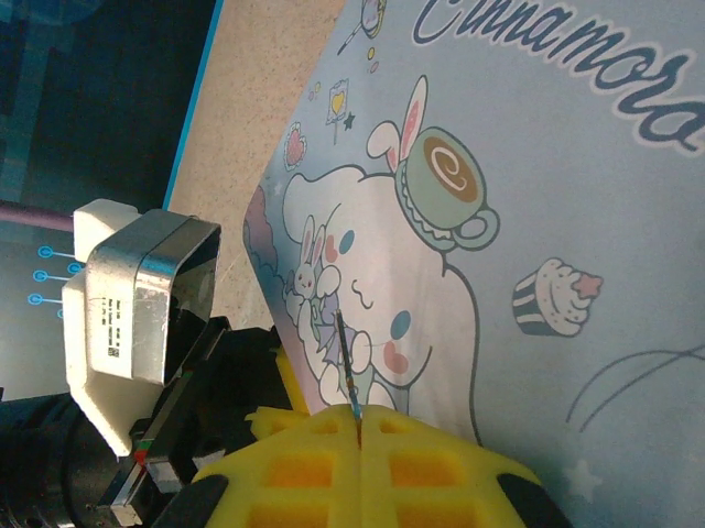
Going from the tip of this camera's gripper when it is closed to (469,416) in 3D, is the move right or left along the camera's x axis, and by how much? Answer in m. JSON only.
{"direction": "right", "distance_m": 0.022}

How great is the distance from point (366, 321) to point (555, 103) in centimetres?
6.7

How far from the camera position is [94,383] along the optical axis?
0.13 metres

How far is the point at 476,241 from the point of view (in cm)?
9.2

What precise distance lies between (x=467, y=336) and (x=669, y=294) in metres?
0.04

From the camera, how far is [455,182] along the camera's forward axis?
9.9 cm

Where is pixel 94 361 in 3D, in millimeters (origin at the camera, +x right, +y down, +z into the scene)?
(-77, 28, 127)

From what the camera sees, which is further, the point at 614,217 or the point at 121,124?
the point at 121,124

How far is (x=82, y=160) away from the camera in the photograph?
1.983 feet

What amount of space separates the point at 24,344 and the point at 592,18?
785 millimetres

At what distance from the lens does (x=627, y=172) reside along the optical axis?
0.07 meters

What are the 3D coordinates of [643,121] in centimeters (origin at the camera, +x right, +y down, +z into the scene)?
(4.6, -2.3, 6.8)

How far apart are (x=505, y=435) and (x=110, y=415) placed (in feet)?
0.40

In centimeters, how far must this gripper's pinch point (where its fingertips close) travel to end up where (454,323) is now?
3.0

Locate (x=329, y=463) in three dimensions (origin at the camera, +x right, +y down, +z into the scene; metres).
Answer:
(-0.004, 0.032, 0.070)

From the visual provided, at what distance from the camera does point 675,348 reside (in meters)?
0.06

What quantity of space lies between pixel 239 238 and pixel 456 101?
1.016ft

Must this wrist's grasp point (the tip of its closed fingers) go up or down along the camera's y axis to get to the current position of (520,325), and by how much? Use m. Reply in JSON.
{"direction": "up", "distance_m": 0.024}

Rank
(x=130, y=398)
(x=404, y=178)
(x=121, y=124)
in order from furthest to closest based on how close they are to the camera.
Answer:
(x=121, y=124)
(x=130, y=398)
(x=404, y=178)

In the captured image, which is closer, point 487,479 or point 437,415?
point 487,479

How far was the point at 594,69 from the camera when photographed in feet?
0.25

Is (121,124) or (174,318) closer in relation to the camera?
(174,318)

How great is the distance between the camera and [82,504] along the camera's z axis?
0.15m

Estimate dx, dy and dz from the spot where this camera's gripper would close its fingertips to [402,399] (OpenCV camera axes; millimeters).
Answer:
(10, -4, 7)

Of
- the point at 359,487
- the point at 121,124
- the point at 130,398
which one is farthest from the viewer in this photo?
the point at 121,124

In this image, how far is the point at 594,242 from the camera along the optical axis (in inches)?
2.83

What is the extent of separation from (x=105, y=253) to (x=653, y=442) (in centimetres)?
12.6
